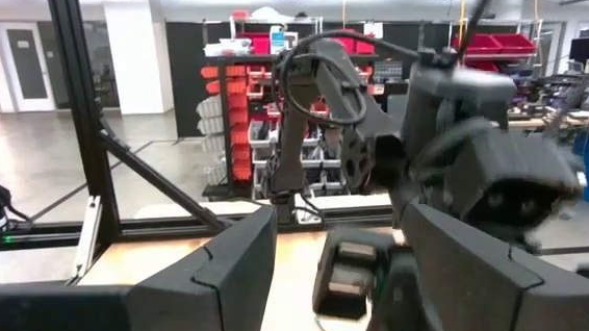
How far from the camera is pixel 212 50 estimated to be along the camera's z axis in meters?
2.609

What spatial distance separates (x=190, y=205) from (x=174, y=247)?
8.9 centimetres

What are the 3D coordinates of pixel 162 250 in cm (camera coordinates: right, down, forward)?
(-26.1, 16.8, 67.9)

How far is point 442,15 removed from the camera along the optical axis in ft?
16.305

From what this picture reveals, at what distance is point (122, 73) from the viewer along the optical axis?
17.004ft

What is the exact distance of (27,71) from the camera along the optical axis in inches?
199.33

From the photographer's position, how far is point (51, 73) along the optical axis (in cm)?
508.7

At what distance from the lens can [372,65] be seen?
227.6 cm

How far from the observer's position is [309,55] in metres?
0.425

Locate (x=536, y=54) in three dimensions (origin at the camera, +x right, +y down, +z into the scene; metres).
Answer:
(3.483, -1.596, 4.579)

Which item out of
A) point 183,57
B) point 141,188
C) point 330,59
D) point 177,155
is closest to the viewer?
point 330,59

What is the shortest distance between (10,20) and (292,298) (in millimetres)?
6285

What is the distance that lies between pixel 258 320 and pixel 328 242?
10.1 centimetres

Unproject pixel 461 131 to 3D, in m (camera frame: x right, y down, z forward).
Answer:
(0.102, -0.021, 0.198)

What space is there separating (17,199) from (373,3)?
496.2 cm

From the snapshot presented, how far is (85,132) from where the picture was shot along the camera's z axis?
0.637 m

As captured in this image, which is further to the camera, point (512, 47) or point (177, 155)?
point (512, 47)

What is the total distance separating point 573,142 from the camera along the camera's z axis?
2.739 metres

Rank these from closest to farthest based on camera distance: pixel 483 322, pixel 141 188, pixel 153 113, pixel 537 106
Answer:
pixel 483 322, pixel 537 106, pixel 141 188, pixel 153 113

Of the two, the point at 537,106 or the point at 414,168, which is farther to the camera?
the point at 537,106

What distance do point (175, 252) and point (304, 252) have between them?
25.3cm

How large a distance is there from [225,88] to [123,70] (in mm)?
3330

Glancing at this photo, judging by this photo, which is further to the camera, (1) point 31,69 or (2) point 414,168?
(1) point 31,69
